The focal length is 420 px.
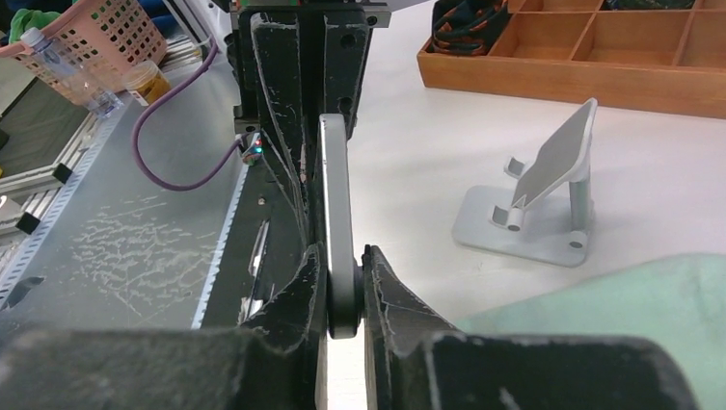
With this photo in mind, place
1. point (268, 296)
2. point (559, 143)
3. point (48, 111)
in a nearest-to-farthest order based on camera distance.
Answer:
point (559, 143)
point (268, 296)
point (48, 111)

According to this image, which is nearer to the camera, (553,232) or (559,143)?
(559,143)

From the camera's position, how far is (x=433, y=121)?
496 millimetres

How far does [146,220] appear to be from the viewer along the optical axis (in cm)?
56.1

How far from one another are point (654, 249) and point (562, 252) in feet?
0.21

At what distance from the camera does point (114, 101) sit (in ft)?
2.75

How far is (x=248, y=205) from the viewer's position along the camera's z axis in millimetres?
504

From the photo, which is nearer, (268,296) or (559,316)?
(559,316)

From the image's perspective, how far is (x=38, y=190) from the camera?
71.4 cm

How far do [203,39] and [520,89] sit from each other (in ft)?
2.19

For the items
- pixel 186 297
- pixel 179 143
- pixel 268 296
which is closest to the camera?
pixel 268 296

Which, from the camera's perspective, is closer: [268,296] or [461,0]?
[268,296]

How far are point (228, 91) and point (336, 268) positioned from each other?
66.5 cm

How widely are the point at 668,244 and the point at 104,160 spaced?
31.18 inches

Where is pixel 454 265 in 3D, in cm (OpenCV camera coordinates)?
(8.1, 5.3, 37.1)

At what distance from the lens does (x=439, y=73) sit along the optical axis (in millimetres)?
505

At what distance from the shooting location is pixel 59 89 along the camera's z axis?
84.9 cm

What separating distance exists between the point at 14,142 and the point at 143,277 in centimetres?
365.6

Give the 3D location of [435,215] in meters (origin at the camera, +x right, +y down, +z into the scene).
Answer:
(0.071, 0.010, 0.412)

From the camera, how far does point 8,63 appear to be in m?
3.94

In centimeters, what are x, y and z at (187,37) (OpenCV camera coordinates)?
(-40.1, -38.4, 93.9)

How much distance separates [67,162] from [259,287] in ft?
1.89

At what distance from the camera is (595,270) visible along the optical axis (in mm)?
327
